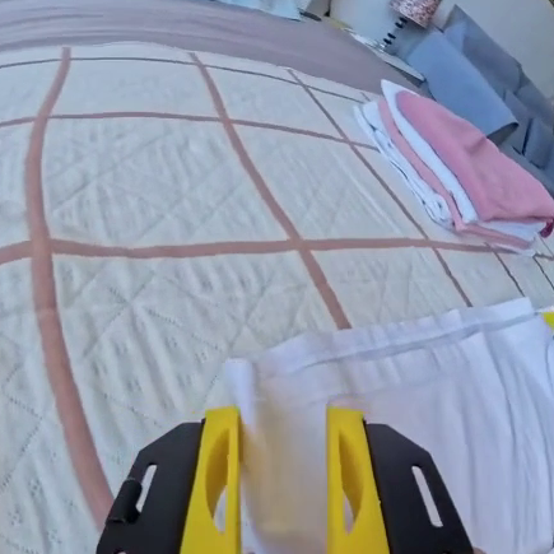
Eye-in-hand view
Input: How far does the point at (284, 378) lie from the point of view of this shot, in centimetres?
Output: Roughly 22.1 centimetres from the viewpoint.
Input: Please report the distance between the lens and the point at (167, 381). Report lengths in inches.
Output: The depth is 7.5 inches.
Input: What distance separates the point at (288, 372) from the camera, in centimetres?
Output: 22.5 centimetres from the camera.
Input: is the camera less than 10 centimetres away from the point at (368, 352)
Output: no
